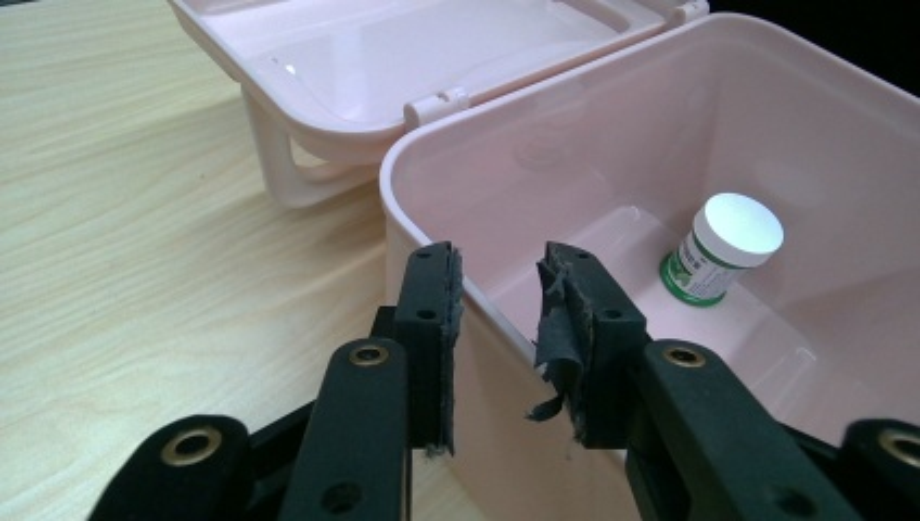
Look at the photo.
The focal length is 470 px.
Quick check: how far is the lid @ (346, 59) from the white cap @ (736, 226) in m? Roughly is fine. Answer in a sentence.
The estimated distance from the white cap @ (736, 226) to the lid @ (346, 59) is 0.21 m.
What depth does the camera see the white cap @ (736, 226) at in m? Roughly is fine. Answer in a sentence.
The white cap @ (736, 226) lies at roughly 0.24 m from the camera.
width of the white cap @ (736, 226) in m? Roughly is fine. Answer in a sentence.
Width-wise, the white cap @ (736, 226) comes in at 0.04 m.
